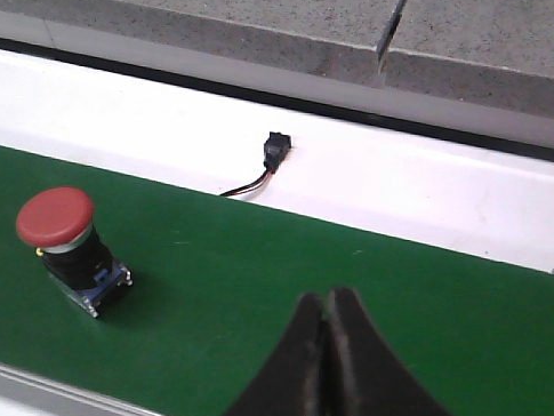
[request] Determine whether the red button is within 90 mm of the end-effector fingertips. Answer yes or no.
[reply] No
